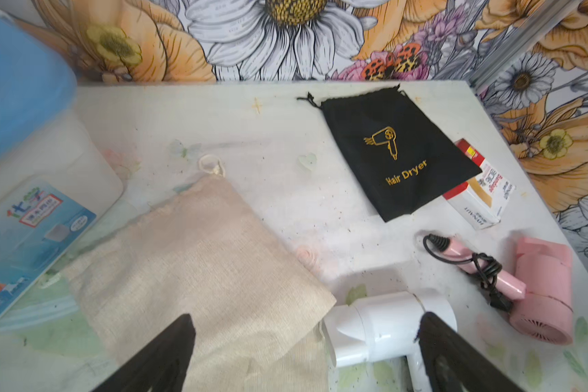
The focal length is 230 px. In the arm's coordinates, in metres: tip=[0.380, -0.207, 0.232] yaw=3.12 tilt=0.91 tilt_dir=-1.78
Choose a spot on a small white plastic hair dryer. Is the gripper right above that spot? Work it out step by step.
Small white plastic hair dryer: at (370, 329)
Where the gripper would land: (269, 314)
Offset right in the picture ≈ 0.116 m
Offset up in the picture ≈ -0.015 m
Picture right, in the arm's axes = (cos(yaw), sin(yaw)) = (cos(3.12), sin(3.12)) = (-1.000, 0.022)
Picture up, in the arm's axes = (-sin(yaw), cos(yaw)) = (-0.022, -1.000)
Move = offset right × picture right + offset up × picture up = 0.116 × (-1.000, 0.022) + (-0.015) × (-0.022, -1.000) = (-0.116, 0.018) m
New position = tip + move = (0.380, -0.207) + (-0.116, 0.018) = (0.264, -0.189) m
Length of the move = √((-0.116)² + 0.018²) = 0.117 m
Lined up (within 0.02 m)? 0.117 ≥ 0.02, so no
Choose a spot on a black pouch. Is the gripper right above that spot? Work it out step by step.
Black pouch: at (406, 163)
Where the gripper would land: (269, 314)
Offset right in the picture ≈ 0.238 m
Offset up in the picture ≈ 0.238 m
Picture right, in the arm's axes = (cos(yaw), sin(yaw)) = (cos(3.12), sin(3.12)) = (-1.000, 0.022)
Picture up, in the arm's axes = (-sin(yaw), cos(yaw)) = (-0.022, -1.000)
Move = offset right × picture right + offset up × picture up = 0.238 × (-1.000, 0.022) + 0.238 × (-0.022, -1.000) = (-0.243, -0.233) m
New position = tip + move = (0.380, -0.207) + (-0.243, -0.233) = (0.137, -0.440) m
Length of the move = √((-0.243)² + (-0.233)²) = 0.337 m
Lined up (within 0.02 m)? 0.337 ≥ 0.02, so no
